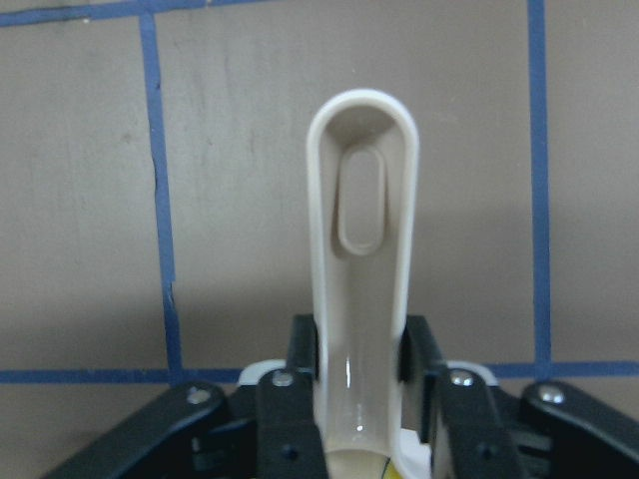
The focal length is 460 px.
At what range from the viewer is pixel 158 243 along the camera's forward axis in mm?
300

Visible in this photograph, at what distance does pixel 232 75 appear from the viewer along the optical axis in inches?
11.51

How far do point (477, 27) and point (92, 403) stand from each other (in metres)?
0.343

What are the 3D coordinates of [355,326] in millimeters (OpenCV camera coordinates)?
(11, 32, 163)

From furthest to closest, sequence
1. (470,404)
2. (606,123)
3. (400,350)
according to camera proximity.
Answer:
(606,123)
(400,350)
(470,404)

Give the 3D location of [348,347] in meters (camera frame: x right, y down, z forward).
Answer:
(0.009, 0.039, 0.164)

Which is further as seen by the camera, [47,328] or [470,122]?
[47,328]

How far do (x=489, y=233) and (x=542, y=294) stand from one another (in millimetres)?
48

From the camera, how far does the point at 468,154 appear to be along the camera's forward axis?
27.8 cm

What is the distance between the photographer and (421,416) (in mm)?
120

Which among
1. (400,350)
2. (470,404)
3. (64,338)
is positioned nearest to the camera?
(470,404)

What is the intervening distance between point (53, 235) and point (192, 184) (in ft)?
0.335

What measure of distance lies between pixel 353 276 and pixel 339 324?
17 millimetres

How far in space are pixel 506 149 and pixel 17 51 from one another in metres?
0.323

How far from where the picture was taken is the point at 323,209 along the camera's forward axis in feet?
0.496

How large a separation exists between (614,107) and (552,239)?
0.277 feet

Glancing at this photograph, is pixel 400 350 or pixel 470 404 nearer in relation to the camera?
pixel 470 404

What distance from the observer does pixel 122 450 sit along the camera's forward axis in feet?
0.274

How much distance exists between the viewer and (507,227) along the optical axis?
0.277m

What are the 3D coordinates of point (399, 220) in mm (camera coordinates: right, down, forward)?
(25, -6, 151)

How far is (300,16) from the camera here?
0.287 m

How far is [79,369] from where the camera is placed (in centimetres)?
30.9

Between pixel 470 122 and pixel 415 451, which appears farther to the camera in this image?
pixel 470 122
